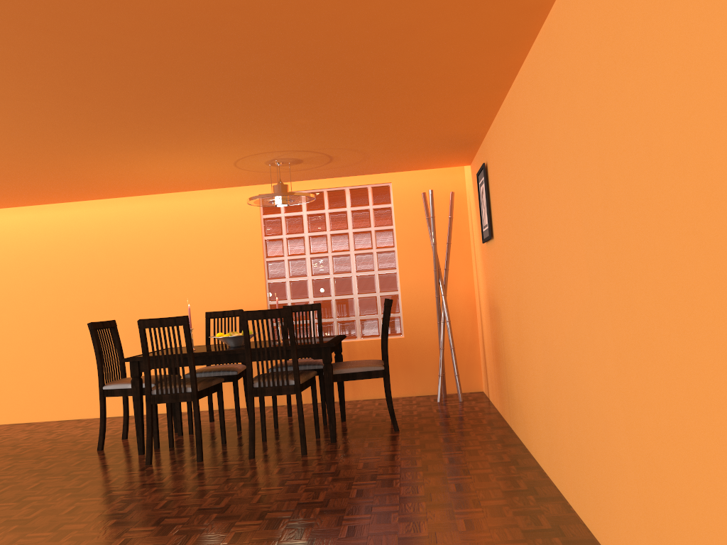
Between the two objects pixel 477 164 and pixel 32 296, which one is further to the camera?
pixel 32 296

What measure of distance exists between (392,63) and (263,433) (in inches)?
93.2

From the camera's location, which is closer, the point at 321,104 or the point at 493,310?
the point at 321,104

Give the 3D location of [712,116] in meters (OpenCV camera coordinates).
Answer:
(0.59, -0.27, 1.07)

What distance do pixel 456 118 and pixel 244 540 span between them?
223 centimetres

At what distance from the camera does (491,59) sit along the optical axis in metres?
2.46

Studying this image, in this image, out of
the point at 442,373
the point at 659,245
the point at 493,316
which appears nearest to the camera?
the point at 659,245

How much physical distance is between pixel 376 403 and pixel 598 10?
3.65m

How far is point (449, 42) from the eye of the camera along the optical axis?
225 cm

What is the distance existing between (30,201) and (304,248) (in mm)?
2054

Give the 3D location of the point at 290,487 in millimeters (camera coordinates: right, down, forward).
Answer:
(-330, 967, 2827)

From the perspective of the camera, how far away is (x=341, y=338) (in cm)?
402

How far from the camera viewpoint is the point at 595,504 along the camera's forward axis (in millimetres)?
2000

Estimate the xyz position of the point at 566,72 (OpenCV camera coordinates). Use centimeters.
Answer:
(62, -61, 192)

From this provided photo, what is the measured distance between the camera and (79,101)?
2565mm

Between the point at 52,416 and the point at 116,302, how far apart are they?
1082mm

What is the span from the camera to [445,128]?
346 centimetres

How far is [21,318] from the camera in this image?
5.23 metres

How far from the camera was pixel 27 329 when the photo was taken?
5.22 metres

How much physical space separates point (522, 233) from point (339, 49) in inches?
46.5

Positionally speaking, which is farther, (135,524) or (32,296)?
(32,296)

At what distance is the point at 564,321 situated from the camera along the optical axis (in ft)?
7.21

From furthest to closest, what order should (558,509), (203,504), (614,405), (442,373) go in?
1. (442,373)
2. (203,504)
3. (558,509)
4. (614,405)
